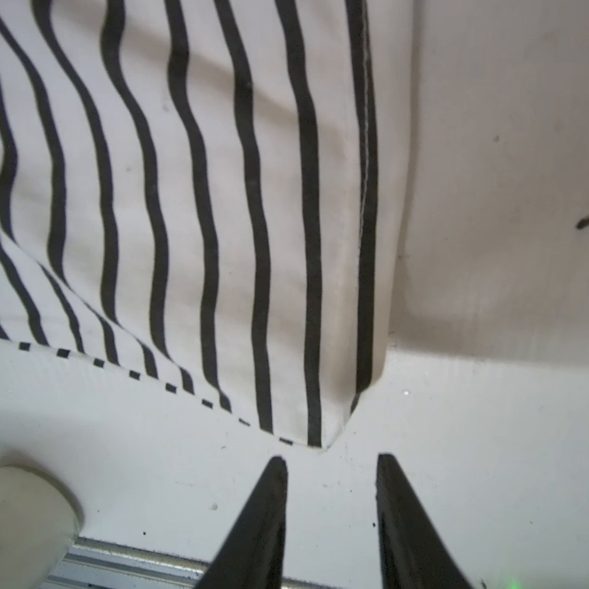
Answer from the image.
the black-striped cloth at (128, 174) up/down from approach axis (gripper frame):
up 7.1 cm
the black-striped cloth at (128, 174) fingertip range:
10.9 cm
